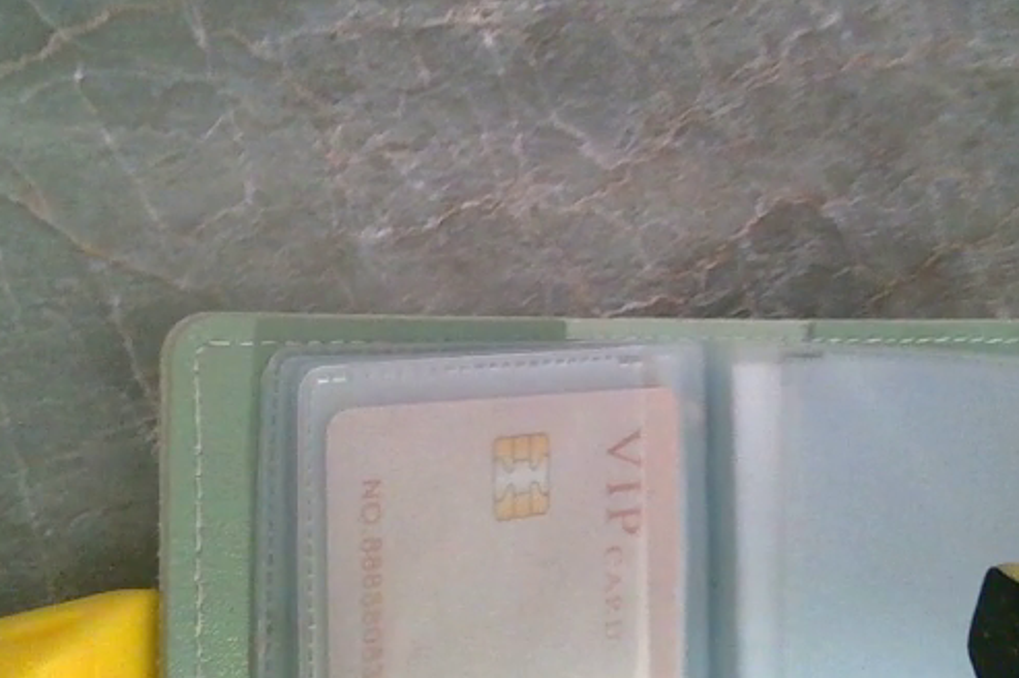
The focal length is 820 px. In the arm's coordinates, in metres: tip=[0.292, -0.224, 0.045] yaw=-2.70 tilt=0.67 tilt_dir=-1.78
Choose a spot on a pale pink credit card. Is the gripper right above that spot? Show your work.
Pale pink credit card: at (480, 596)
Going straight down, the gripper lands at: (519, 574)
Error right in the picture ≈ -0.006 m
Error up in the picture ≈ -0.003 m
Picture right, in the arm's axes = (cos(yaw), sin(yaw)) = (cos(-2.70), sin(-2.70)) = (-0.904, -0.427)
Picture up, in the arm's axes = (-sin(yaw), cos(yaw)) = (0.427, -0.904)
Move = error right × picture right + error up × picture up = -0.006 × (-0.904, -0.427) + (-0.003) × (0.427, -0.904) = (0.004, 0.005) m
New position = tip + move = (0.292, -0.224) + (0.004, 0.005) = (0.296, -0.219) m
Length of the move = √(0.004² + 0.005²) = 0.006 m
Lined up (within 0.02 m)? 0.006 < 0.02, so yes
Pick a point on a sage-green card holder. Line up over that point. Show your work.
Sage-green card holder: at (201, 492)
Going straight down, the gripper lands at: (519, 574)
Error right in the picture ≈ -0.040 m
Error up in the picture ≈ 0.012 m
Picture right, in the arm's axes = (cos(yaw), sin(yaw)) = (cos(-2.70), sin(-2.70)) = (-0.904, -0.427)
Picture up, in the arm's axes = (-sin(yaw), cos(yaw)) = (0.427, -0.904)
Move = error right × picture right + error up × picture up = -0.040 × (-0.904, -0.427) + 0.012 × (0.427, -0.904) = (0.041, 0.006) m
New position = tip + move = (0.292, -0.224) + (0.041, 0.006) = (0.333, -0.218) m
Length of the move = √(0.041² + 0.006²) = 0.041 m
Lined up before the move (within 0.02 m)? 0.041 ≥ 0.02, so no
